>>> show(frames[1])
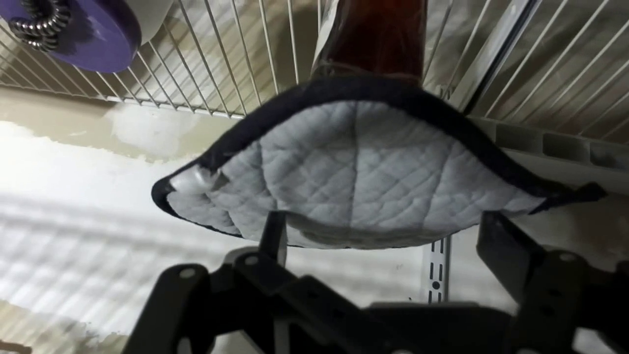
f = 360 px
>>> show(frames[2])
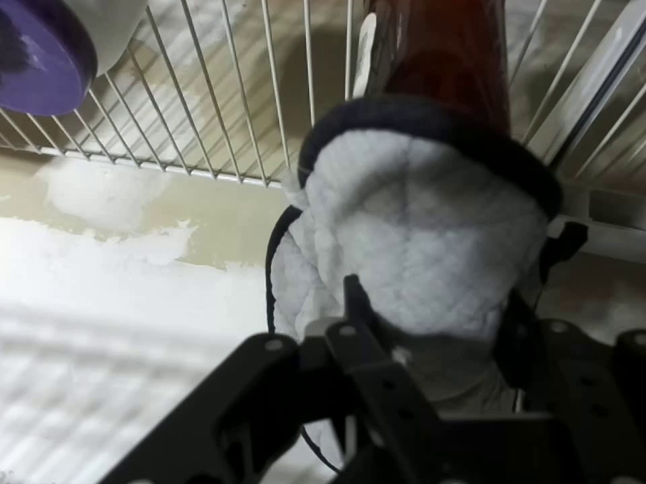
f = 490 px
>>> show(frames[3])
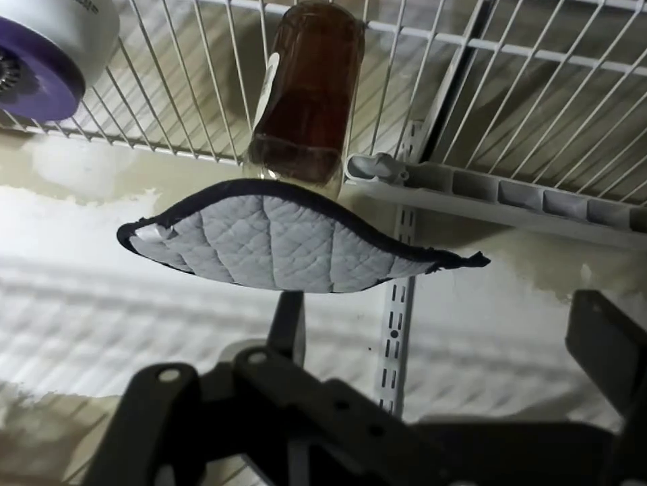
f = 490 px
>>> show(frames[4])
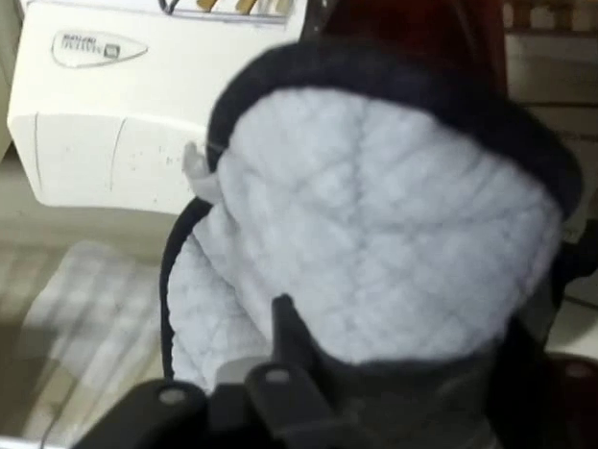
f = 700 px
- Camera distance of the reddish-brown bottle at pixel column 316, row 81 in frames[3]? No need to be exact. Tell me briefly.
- About 0.33 m.
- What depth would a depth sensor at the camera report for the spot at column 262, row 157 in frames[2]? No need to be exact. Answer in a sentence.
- I'd say 0.49 m.
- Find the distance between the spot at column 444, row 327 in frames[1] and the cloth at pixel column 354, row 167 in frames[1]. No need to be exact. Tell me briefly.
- About 0.06 m.
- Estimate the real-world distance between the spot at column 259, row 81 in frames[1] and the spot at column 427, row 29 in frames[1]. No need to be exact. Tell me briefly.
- Best guess: 0.20 m.
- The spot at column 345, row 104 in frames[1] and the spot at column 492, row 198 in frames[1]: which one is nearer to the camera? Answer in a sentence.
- It's the spot at column 345, row 104 in frames[1].
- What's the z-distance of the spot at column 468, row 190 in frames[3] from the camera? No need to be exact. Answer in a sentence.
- That's 0.51 m.
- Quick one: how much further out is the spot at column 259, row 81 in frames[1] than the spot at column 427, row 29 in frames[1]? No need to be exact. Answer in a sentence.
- That's about 0.12 m.
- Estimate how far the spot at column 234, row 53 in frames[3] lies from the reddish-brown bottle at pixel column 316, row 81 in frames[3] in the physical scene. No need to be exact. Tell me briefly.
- 0.13 m or so.
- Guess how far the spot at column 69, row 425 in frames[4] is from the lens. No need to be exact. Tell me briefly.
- Approximately 0.67 m.
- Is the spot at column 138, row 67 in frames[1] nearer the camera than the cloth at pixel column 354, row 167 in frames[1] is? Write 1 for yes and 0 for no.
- 0
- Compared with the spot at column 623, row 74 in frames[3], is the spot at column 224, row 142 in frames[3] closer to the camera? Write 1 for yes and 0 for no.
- 0
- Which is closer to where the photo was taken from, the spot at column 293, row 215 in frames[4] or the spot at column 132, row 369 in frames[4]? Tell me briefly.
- the spot at column 293, row 215 in frames[4]
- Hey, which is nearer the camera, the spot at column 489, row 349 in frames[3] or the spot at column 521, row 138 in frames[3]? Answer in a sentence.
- The nearer one is the spot at column 521, row 138 in frames[3].
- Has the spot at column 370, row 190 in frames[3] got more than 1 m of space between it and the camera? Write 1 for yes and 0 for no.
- 0
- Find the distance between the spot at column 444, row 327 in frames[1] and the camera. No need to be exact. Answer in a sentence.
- Its depth is about 0.09 m.
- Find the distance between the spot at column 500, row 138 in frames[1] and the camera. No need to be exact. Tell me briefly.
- 0.38 m from the camera.
